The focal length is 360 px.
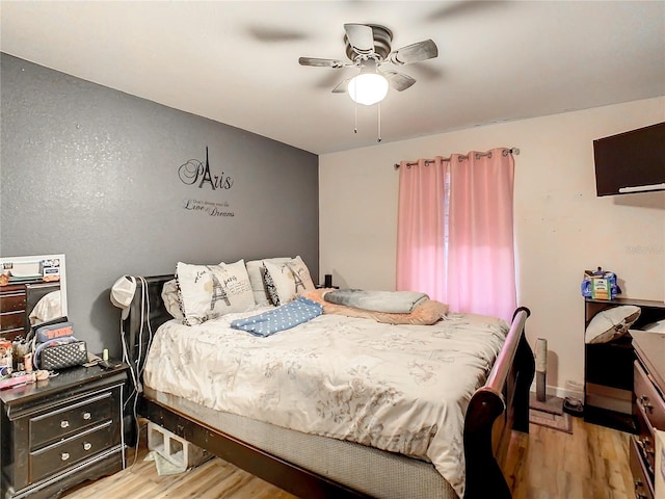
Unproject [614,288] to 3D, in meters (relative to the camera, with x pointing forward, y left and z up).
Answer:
(2.72, -2.15, -0.30)

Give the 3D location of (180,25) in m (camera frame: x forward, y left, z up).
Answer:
(1.76, 0.75, 1.10)

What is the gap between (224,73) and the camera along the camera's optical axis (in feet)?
7.39

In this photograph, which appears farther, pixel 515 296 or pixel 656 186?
pixel 515 296

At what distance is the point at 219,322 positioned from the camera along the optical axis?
2430mm

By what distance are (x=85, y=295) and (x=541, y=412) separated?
136 inches

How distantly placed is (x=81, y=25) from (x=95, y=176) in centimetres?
94

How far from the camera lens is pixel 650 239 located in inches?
106

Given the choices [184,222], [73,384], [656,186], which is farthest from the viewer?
[184,222]

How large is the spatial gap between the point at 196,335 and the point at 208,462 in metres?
0.82

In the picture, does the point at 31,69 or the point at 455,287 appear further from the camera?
the point at 455,287

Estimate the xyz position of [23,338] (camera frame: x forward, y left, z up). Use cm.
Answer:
(205, 178, -51)

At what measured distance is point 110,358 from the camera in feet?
7.97

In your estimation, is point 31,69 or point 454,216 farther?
point 454,216

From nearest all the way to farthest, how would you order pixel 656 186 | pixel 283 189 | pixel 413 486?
1. pixel 413 486
2. pixel 656 186
3. pixel 283 189

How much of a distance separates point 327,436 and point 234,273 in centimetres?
158

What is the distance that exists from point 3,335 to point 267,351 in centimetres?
149

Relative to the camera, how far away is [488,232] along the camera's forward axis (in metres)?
3.25

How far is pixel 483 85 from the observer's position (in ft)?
8.07

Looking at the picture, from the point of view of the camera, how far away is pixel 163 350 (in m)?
2.34

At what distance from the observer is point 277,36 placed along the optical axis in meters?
1.86

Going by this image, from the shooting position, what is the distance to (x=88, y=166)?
7.68 feet

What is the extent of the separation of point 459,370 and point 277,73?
6.57ft
